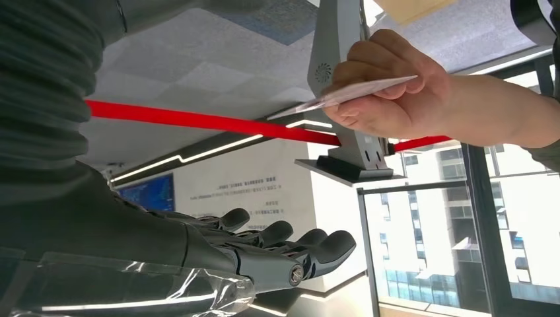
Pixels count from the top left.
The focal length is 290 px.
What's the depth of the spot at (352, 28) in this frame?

Estimated at 130.8 cm.

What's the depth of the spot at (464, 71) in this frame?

Estimated at 277.5 cm.

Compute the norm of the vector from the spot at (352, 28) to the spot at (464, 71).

Approximately 210.8 cm.

